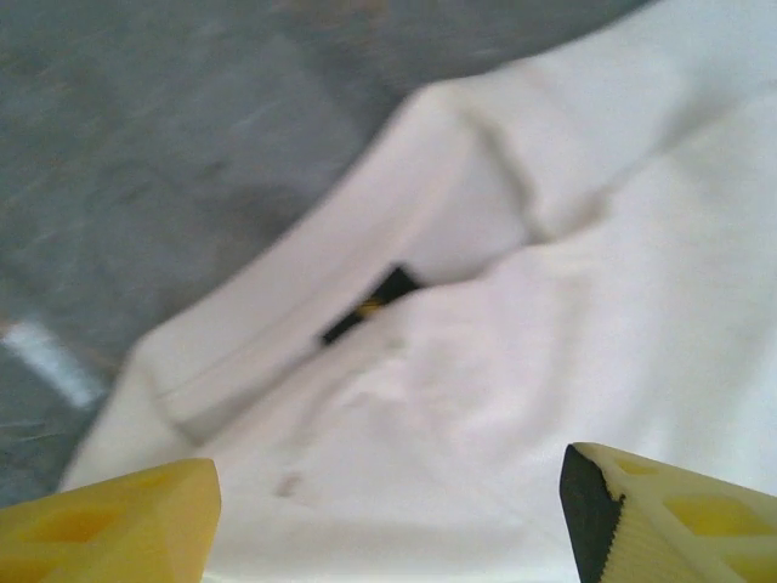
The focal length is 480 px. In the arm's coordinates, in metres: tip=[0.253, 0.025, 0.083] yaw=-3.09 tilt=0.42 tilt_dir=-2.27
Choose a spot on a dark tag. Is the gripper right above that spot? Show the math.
Dark tag: at (370, 304)
Spot straight below the gripper: (325, 362)
Gap right in the picture ≈ 0.017 m
Gap up in the picture ≈ 0.020 m
Picture right, in the arm's axes = (cos(yaw), sin(yaw)) = (cos(-3.09), sin(-3.09)) = (-0.999, -0.052)
Picture up, in the arm's axes = (-sin(yaw), cos(yaw)) = (0.052, -0.999)
Move = gap right × picture right + gap up × picture up = 0.017 × (-0.999, -0.052) + 0.020 × (0.052, -0.999) = (-0.016, -0.021) m
Target = tip + move = (0.253, 0.025) + (-0.016, -0.021) = (0.237, 0.004) m
Length of the move = √((-0.016)² + (-0.021)²) = 0.026 m
Lined up (within 0.02 m)? 0.026 ≥ 0.02, so no
